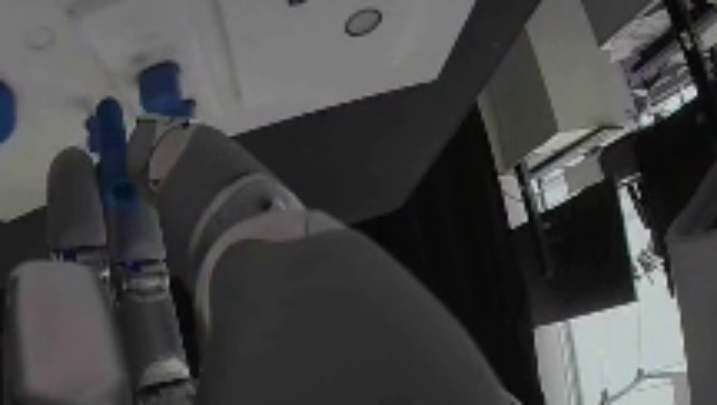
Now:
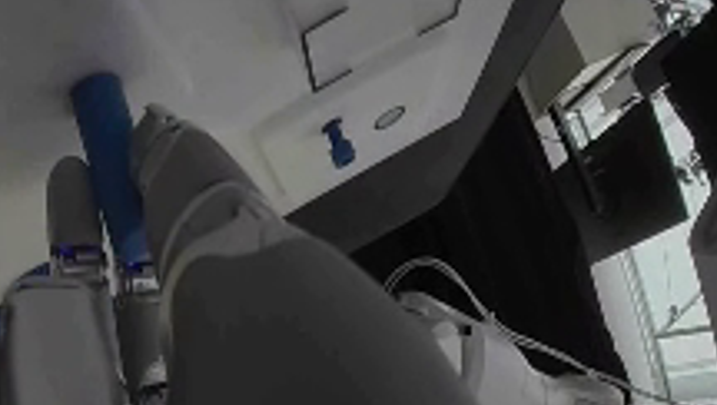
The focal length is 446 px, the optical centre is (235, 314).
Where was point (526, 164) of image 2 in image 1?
[484, 213]
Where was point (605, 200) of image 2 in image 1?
[557, 267]
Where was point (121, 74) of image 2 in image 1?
out of view
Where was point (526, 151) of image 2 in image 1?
[486, 200]
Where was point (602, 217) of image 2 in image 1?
[551, 283]
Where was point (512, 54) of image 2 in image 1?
[499, 18]
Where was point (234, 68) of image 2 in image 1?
out of view
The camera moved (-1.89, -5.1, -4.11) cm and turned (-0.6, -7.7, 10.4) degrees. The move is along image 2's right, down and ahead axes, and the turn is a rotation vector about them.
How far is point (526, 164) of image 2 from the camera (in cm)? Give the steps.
Match in image 1: (484, 213)
Lens distortion: too large to triangulate
Depth: about 127.7 cm
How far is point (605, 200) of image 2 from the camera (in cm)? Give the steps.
Match in image 1: (557, 267)
Lens distortion: too large to triangulate
Depth: about 120.1 cm
